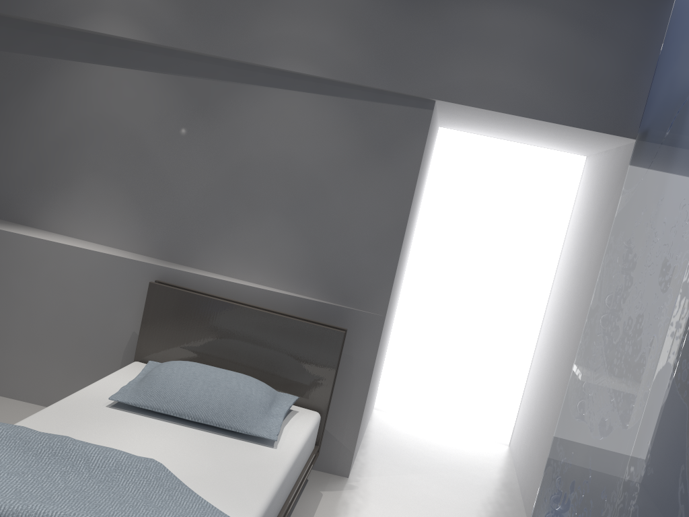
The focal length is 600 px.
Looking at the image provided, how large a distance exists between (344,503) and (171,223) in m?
1.69

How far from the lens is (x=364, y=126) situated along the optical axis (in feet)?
9.77

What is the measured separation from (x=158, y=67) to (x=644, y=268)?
2.51 m

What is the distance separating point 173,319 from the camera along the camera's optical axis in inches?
119

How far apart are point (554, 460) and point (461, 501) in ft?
2.02

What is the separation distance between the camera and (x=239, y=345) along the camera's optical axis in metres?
2.96

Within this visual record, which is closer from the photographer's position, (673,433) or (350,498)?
(673,433)

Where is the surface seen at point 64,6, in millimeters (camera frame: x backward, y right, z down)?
(-3085, -1446, -1303)

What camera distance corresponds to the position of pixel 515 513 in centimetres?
318

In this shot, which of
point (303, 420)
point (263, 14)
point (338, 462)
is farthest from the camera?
point (338, 462)

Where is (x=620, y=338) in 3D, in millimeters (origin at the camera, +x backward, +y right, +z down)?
(-2320, 1071, 313)

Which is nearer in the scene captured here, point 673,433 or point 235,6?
point 673,433

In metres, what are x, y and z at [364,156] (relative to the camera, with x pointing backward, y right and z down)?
(-2.99, 0.10, -0.51)

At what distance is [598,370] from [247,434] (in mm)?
1488

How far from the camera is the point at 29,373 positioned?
3210mm

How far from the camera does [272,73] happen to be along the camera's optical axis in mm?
3029

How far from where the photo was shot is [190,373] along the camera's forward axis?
260 cm

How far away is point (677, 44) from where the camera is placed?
2.48 m

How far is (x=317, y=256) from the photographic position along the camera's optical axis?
3085mm

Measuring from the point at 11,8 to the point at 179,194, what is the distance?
1.30 metres

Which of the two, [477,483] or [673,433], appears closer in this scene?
[673,433]

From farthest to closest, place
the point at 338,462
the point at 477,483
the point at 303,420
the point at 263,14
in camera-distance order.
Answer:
the point at 477,483
the point at 338,462
the point at 263,14
the point at 303,420

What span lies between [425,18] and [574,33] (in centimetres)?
69
